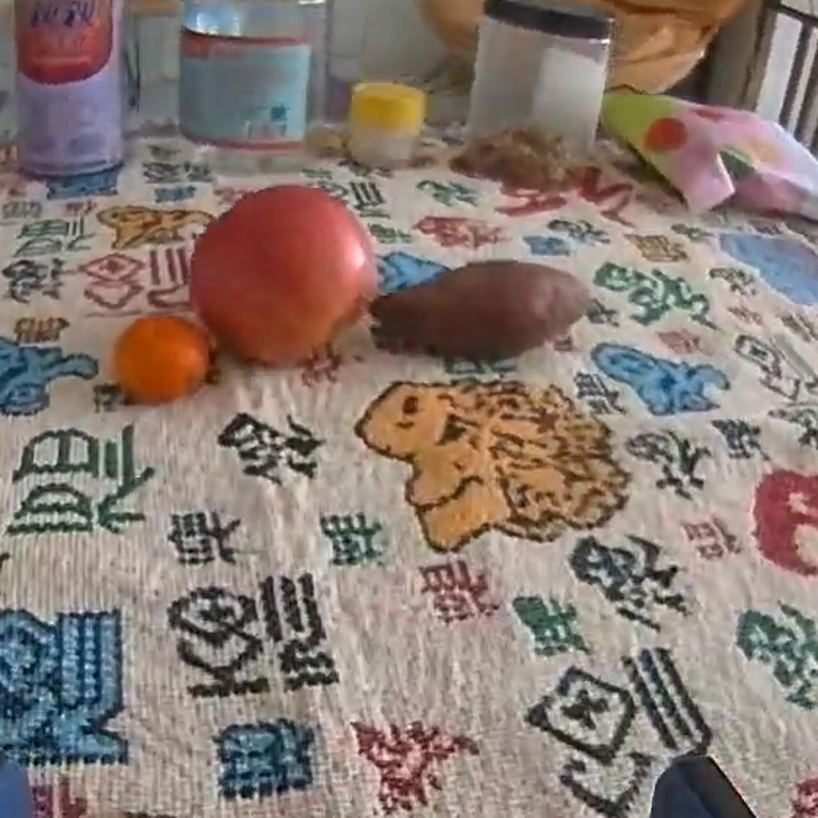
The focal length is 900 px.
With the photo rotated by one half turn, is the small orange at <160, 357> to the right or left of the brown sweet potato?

right

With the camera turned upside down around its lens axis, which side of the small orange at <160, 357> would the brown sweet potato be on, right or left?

left

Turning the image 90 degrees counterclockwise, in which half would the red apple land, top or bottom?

bottom

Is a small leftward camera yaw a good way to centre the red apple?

yes

